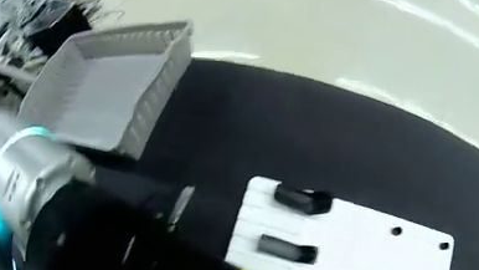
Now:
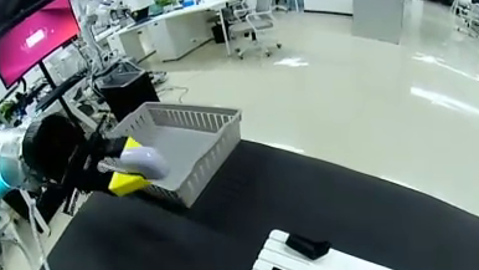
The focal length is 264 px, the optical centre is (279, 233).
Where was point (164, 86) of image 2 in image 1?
[98, 14]
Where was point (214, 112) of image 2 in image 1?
[157, 30]
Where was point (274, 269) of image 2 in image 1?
[265, 236]
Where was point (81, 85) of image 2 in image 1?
[6, 39]
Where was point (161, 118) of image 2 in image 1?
[93, 50]
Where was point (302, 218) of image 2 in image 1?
[285, 157]
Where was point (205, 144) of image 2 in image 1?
[149, 73]
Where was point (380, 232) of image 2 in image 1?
[385, 172]
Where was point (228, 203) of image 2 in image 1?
[187, 145]
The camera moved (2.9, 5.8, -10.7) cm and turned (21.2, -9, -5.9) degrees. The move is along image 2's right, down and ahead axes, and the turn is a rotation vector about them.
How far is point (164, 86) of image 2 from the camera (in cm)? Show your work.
In image 1: (98, 14)
Lens distortion: too large to triangulate
Depth ≈ 245.6 cm
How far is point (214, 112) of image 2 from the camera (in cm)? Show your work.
In image 1: (157, 30)
Lens distortion: too large to triangulate
Depth ≈ 55.0 cm
